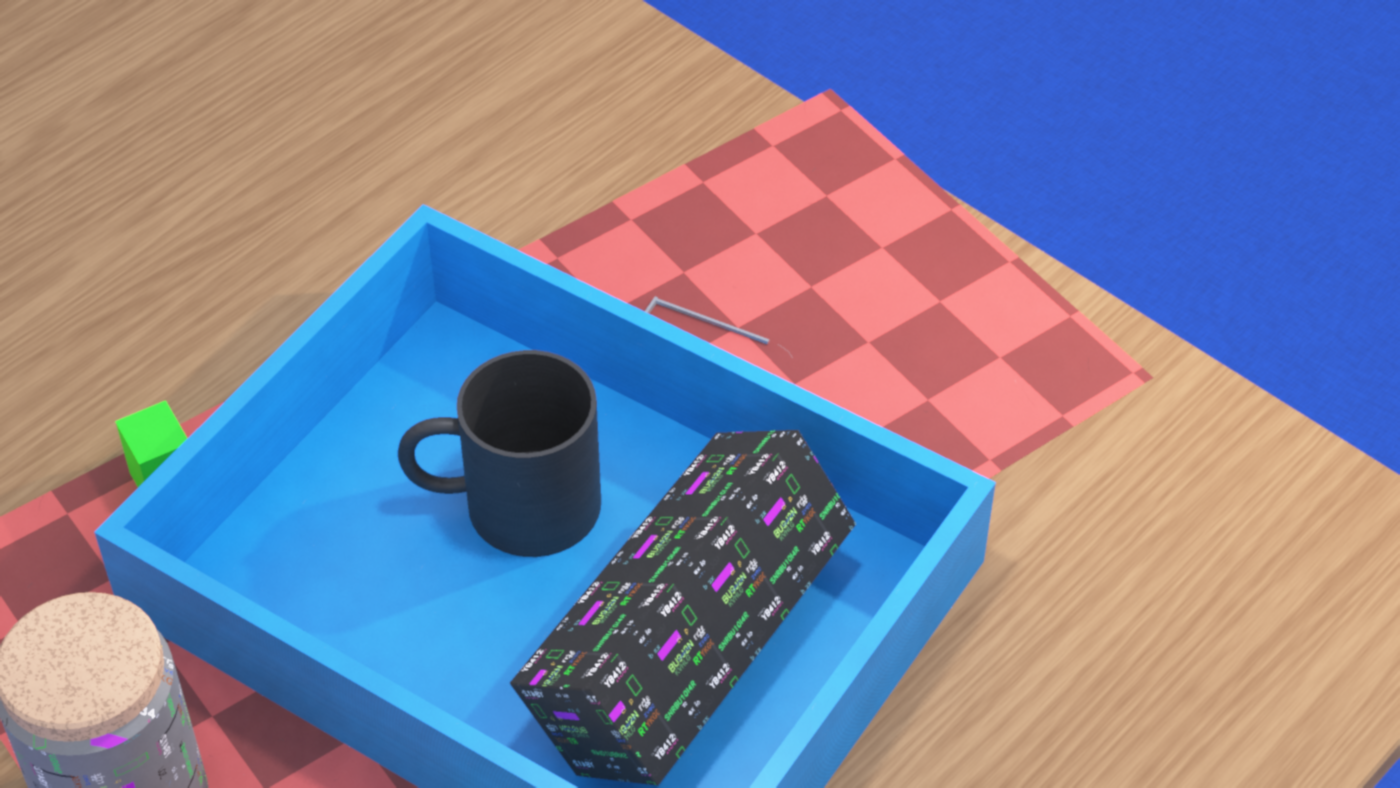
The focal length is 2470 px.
The depth of the jar at 95,699 is 4.0 ft.
The z-distance from the camera to the box at 684,606 is 4.3 ft.
The distance from the hex key at 705,319 to the jar at 95,699 is 1.6 ft.
The box at 684,606 and the mug at 521,420 are 0.7 ft apart.
From the lens, the hex key at 705,319 is about 5.1 ft away.
The mug at 521,420 sits 4.8 ft from the camera.
Of point 563,80 and point 281,594, the one with the larger depth is point 563,80.
The distance separating point 713,604 and point 534,292 is roughly 0.9 ft.
